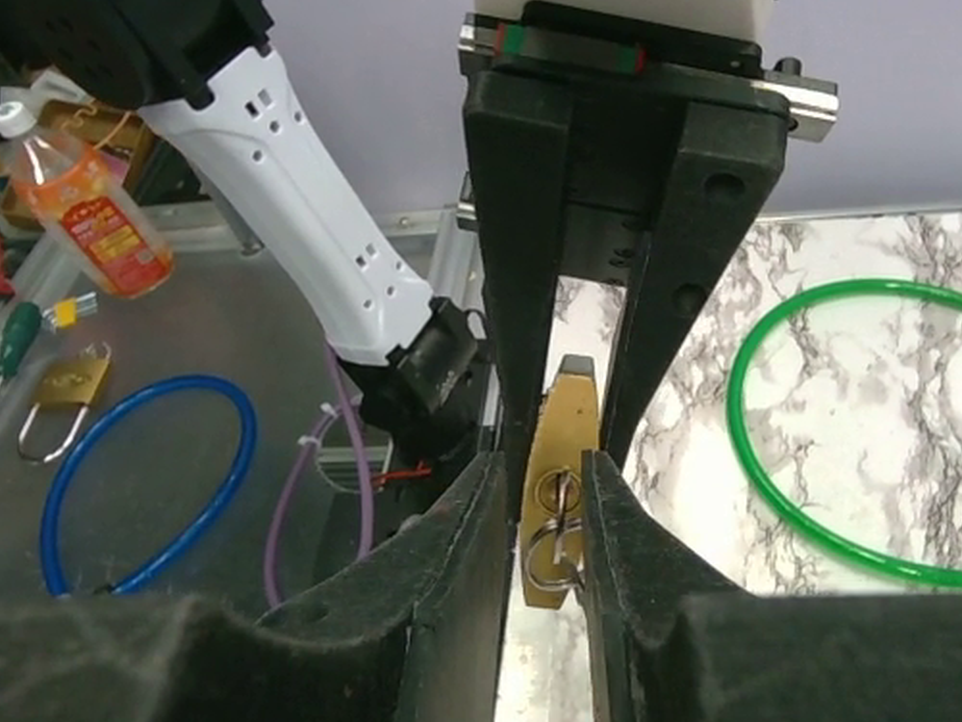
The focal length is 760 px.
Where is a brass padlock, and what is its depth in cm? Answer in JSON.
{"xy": [72, 384], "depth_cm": 71.2}
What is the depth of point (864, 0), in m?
0.60
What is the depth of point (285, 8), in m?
0.64
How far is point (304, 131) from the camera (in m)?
0.42
